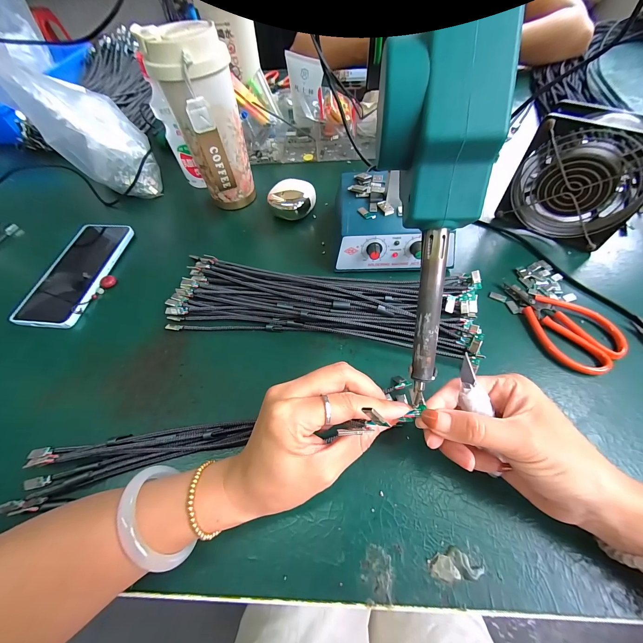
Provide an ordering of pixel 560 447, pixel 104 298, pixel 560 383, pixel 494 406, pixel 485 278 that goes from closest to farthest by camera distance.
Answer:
pixel 560 447 → pixel 494 406 → pixel 560 383 → pixel 485 278 → pixel 104 298

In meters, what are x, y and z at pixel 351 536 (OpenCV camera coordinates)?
(0.022, 0.156, 0.201)

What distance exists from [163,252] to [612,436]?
0.67 metres

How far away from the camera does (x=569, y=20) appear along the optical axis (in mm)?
547

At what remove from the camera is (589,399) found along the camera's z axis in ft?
0.78

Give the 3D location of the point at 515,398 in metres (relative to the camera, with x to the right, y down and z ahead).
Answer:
(0.124, 0.049, 0.177)

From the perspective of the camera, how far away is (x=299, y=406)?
0.522ft

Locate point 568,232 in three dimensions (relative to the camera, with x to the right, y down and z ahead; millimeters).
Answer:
(290, -104, 325)

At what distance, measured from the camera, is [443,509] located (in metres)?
0.20

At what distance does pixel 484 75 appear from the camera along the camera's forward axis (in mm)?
114

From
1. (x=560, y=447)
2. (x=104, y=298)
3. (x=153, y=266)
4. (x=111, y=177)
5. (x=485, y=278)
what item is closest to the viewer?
(x=560, y=447)

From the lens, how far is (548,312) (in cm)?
28.3

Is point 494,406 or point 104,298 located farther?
point 104,298

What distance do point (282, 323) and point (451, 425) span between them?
0.615 ft

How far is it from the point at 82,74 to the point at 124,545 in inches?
35.25

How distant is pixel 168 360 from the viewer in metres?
0.29

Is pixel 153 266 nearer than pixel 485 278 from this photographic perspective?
No

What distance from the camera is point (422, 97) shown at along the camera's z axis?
0.394 ft

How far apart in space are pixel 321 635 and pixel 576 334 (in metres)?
0.38

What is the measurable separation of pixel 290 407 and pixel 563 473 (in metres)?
0.15

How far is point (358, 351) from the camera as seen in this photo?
282mm

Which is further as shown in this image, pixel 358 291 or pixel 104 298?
pixel 104 298

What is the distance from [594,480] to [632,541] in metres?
0.05
